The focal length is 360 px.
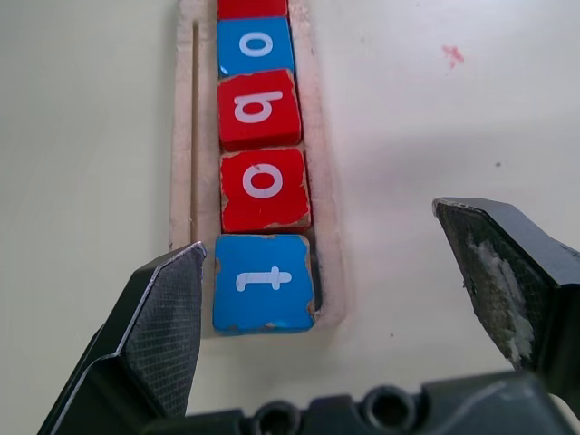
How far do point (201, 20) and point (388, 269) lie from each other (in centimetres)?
13.0

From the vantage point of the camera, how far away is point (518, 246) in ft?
0.217

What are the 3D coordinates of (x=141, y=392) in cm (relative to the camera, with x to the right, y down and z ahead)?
(-2.5, 3.1, 6.3)

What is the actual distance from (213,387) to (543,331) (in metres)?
0.084

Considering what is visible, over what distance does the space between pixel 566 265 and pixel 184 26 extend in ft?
0.518

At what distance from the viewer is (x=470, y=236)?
0.270ft

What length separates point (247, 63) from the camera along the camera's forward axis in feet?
0.469

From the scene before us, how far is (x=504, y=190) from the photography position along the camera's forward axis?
145 millimetres

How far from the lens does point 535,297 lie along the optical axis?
0.204 feet

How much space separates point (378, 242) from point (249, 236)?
47 mm

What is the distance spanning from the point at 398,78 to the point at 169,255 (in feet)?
0.423

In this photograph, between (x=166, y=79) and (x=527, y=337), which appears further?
(x=166, y=79)

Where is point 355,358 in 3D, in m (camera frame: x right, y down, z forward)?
(0.022, 0.045, 0.115)

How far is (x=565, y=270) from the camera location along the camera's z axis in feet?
0.197

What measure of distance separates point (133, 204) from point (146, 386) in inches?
3.08

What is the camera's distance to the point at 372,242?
13.1cm

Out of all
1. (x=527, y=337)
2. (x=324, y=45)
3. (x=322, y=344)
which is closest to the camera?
(x=527, y=337)

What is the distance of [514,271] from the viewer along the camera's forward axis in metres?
0.067

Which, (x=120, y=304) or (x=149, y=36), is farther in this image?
(x=149, y=36)

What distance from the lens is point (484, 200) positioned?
8.1 centimetres

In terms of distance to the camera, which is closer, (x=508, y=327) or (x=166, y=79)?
(x=508, y=327)

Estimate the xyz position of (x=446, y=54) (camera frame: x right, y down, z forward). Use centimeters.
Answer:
(7.6, -7.7, 16.8)

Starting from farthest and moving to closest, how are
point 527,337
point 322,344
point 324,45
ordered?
point 324,45 > point 322,344 > point 527,337
